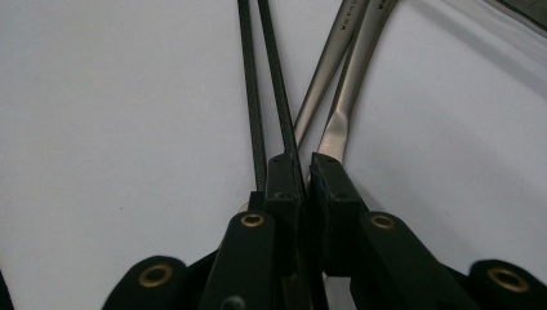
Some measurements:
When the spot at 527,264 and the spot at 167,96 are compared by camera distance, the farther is the spot at 167,96.
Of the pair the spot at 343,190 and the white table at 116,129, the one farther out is the white table at 116,129.
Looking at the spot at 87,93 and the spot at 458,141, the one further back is the spot at 87,93.
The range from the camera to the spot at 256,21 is 156 millimetres.
